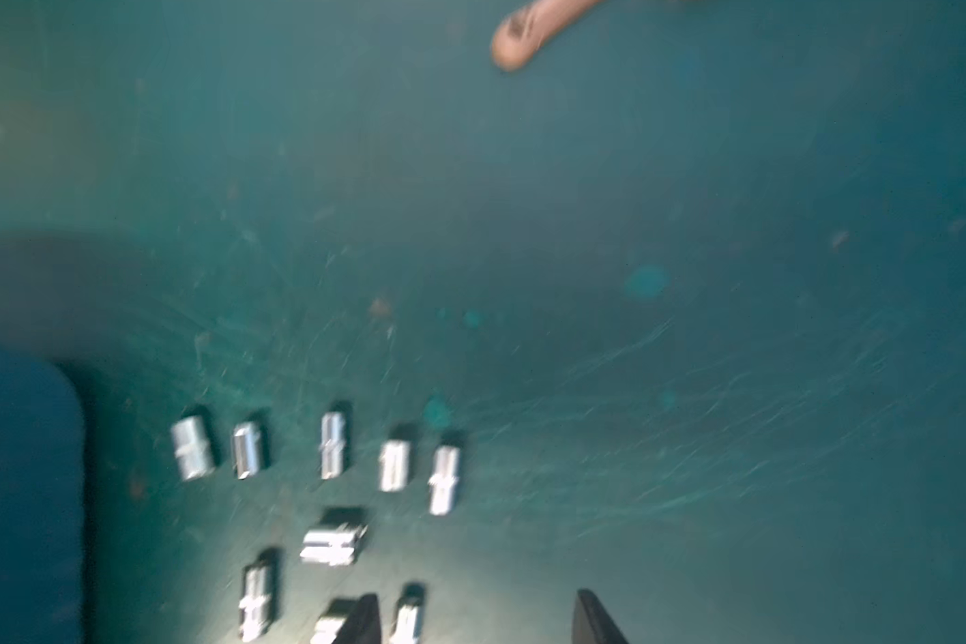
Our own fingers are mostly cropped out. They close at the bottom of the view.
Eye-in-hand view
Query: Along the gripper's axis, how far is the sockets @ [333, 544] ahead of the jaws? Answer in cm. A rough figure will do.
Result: That'd be 9 cm.
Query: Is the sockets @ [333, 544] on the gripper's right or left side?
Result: Pretty sure it's left.
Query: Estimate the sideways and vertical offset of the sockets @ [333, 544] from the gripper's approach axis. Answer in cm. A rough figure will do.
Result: You'd move 6 cm left and 7 cm down.
